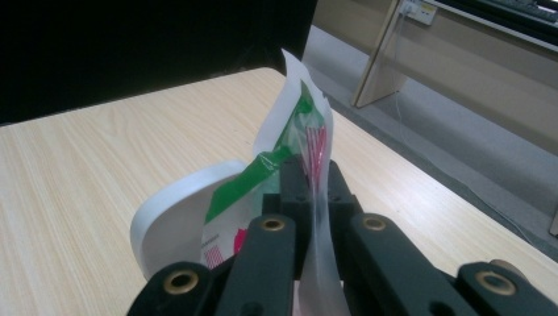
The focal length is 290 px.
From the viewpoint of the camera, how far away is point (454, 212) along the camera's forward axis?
411mm

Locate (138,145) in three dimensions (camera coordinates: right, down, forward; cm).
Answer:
(-18.9, -1.8, 38.9)

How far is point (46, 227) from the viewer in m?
0.28

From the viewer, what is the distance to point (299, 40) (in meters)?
1.28

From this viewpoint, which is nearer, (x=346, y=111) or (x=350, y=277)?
(x=350, y=277)

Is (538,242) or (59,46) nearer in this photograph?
(59,46)

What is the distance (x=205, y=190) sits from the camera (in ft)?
0.41

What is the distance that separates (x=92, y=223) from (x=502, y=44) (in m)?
1.59

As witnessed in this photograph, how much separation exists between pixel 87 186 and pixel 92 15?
0.55 meters

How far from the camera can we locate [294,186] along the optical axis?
8.8 centimetres

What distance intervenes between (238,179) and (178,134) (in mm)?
326

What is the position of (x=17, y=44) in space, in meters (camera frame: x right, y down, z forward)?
(-0.552, -0.244, 0.604)

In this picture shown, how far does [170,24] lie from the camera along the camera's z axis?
819mm

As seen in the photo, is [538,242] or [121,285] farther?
[538,242]

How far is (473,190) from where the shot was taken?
152.7 centimetres

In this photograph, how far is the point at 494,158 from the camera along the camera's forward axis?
1.78 m

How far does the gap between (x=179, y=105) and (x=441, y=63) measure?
1.43 metres
